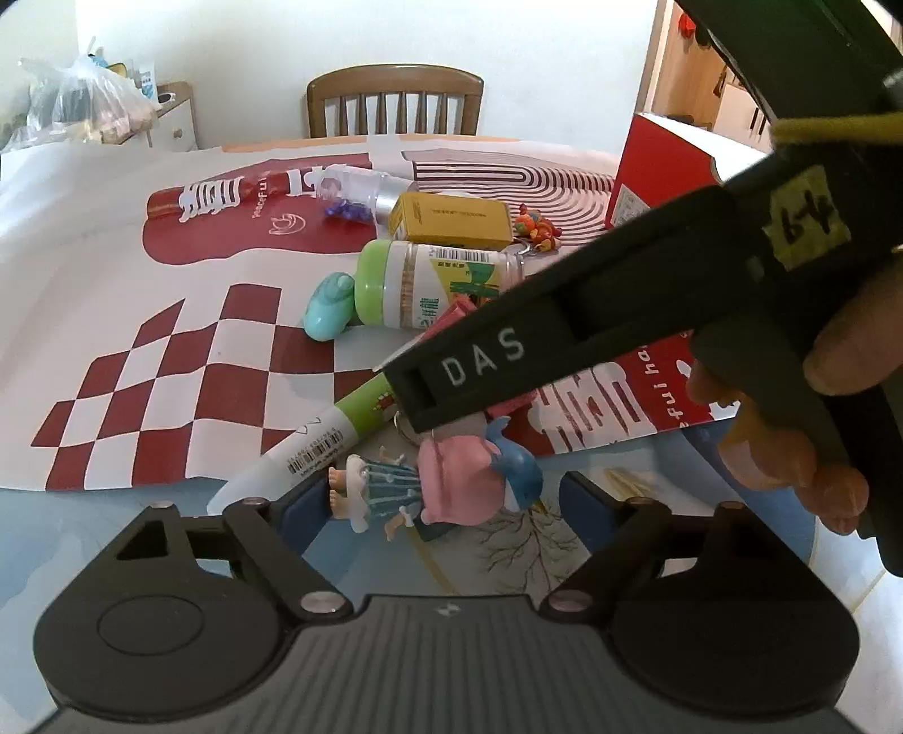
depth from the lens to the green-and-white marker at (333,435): 15.8 cm
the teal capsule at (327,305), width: 3.4 cm
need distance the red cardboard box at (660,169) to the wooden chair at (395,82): 90.2 cm
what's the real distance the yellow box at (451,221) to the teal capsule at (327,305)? 9.2 cm
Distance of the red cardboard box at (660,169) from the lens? 25.0 cm
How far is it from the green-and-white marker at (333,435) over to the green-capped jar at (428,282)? 8.3 cm
